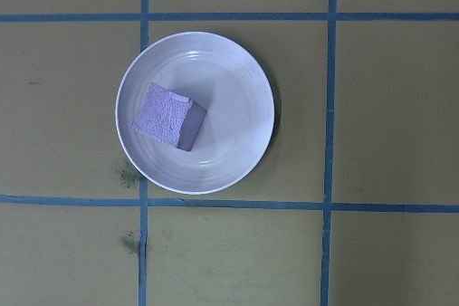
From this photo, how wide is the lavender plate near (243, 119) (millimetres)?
198 mm
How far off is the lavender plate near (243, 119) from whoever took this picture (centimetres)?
53.3 cm
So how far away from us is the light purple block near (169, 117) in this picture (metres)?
0.477 m
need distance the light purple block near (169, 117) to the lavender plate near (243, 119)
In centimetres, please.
9.7 cm
